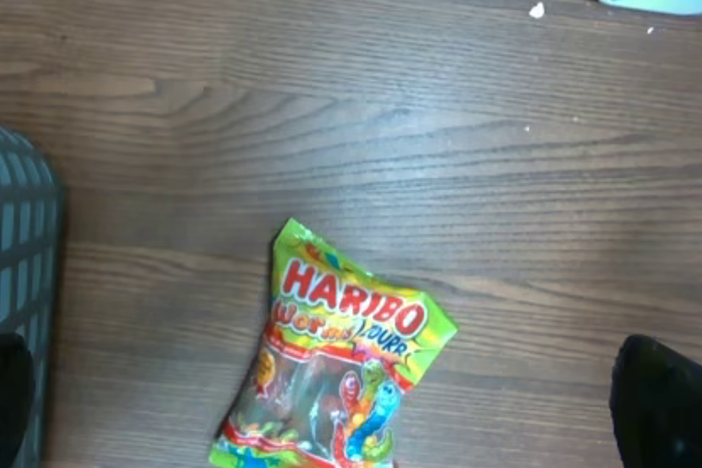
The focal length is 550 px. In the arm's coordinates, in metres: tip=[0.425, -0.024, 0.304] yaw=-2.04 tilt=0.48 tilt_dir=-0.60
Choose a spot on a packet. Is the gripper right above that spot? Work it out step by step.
Packet: pixel (358, 331)
Spot straight below the gripper: (285, 225)
Offset right in the image ≈ 0.050 m
Offset up in the image ≈ -0.069 m
Image right, in the arm's axes = (cos(yaw), sin(yaw)) = (cos(-2.04), sin(-2.04)) = (-0.452, -0.892)
Image up, in the arm's axes = (-sin(yaw), cos(yaw)) = (0.892, -0.452)
Move = offset right × image right + offset up × image up = 0.050 × (-0.452, -0.892) + (-0.069) × (0.892, -0.452) = (-0.084, -0.013) m
Goal = tip + move = (0.425, -0.024) + (-0.084, -0.013) = (0.341, -0.037) m
Length of the move = √((-0.084)² + (-0.013)²) = 0.085 m
Lined up (within 0.02 m)? 0.085 ≥ 0.02, so no
